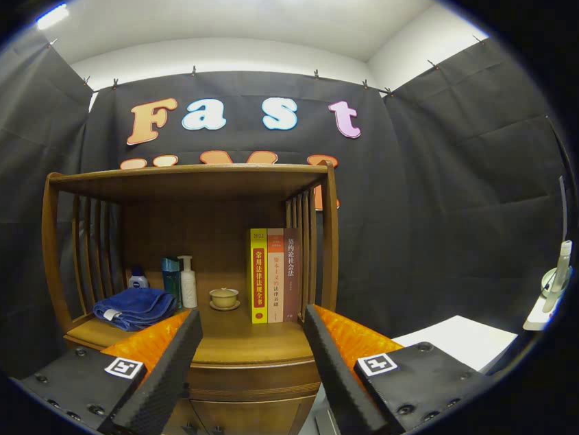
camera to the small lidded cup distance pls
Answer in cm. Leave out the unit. 57.3
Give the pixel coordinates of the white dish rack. Can't see any white dish rack.
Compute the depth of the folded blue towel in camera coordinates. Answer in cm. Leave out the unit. 39.6
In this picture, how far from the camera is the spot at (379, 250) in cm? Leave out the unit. 114.5
